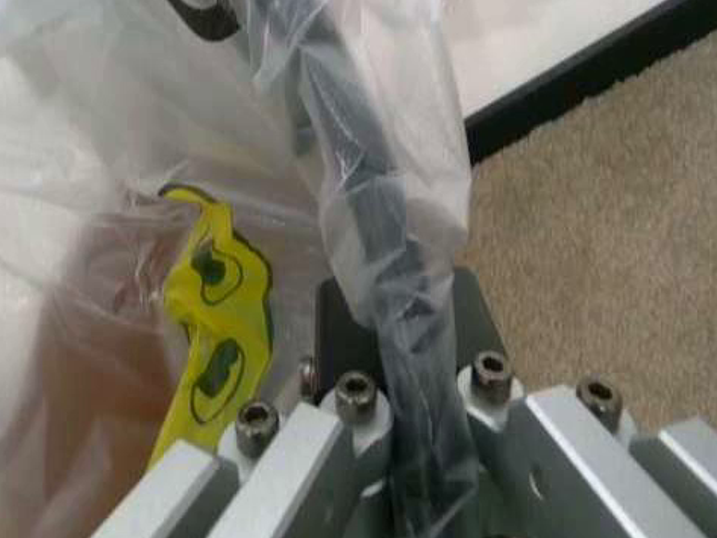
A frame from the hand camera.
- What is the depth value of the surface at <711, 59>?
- Roughly 49.5 centimeters
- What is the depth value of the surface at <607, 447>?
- Roughly 7.2 centimeters
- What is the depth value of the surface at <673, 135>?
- Roughly 48.2 centimeters
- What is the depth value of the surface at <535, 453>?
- Roughly 7.9 centimeters
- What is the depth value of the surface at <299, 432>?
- Roughly 7.8 centimeters
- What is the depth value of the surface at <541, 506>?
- Roughly 8.0 centimeters
